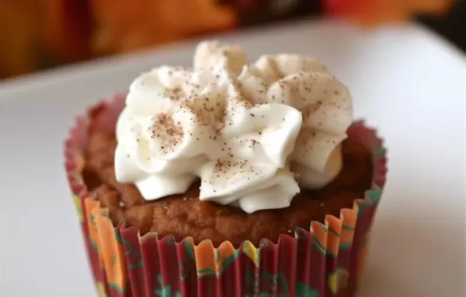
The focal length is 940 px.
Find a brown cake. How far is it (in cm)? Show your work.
Position in the image: (218, 215)
Endpoints: (95, 197), (360, 197)
Apparent size = 360 - 95 = 265 px
True size ≈ 5.4 cm
Depth = focal length * true size / apparent size = 940 * 5.4 / 265 = 19.2 cm
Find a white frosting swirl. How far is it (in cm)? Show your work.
Position in the image: (234, 128)
Endpoints: (117, 138), (350, 119)
Apparent size = sqrt((350 - 117)^2 + (138 - 119)^2) = 234 px
True size ≈ 4.9 cm
Depth = focal length * true size / apparent size = 940 * 4.9 / 234 = 19.7 cm
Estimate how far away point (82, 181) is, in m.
0.205
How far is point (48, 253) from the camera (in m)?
0.228
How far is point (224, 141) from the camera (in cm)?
19.5
